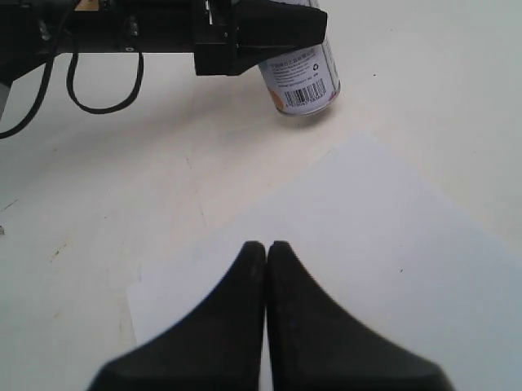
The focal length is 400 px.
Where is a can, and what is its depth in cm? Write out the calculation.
Position in the image: (302, 77)
Endpoints: (271, 94), (336, 69)
Size in pixels = sqrt((336 - 271)^2 + (94 - 69)^2) = 70 px
Physical size ≈ 5.9 cm
Depth = focal length * physical size / size in pixels = 400 * 5.9 / 70 = 33.7 cm
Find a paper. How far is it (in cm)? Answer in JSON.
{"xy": [394, 252], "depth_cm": 25.0}
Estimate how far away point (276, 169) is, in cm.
35.1
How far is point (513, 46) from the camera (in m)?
0.334
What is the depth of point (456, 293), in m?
0.221
